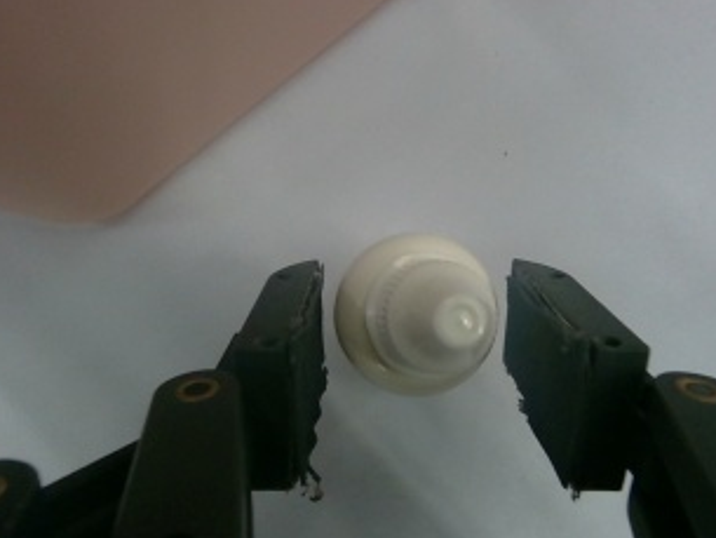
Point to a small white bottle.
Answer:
(416, 330)

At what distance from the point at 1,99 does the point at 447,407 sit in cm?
12.1

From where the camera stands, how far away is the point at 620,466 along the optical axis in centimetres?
7.4

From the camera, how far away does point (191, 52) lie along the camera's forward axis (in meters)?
0.102

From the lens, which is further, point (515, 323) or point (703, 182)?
point (703, 182)

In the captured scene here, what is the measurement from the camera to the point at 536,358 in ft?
0.290

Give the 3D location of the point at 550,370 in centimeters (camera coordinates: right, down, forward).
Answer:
(3.2, 1.7, 8.3)

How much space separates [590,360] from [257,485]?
5.1 centimetres

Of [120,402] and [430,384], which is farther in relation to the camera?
[120,402]

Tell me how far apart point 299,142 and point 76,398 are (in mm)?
94

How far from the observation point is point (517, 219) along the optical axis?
146mm

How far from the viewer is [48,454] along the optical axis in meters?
0.141

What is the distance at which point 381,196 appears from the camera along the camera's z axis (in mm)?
145

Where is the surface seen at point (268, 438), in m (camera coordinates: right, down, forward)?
(-0.013, 0.024, 0.074)

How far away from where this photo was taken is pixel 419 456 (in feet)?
0.466

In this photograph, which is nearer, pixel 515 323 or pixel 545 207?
pixel 515 323

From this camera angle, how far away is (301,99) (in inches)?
5.75

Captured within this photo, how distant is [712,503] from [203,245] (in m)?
0.126
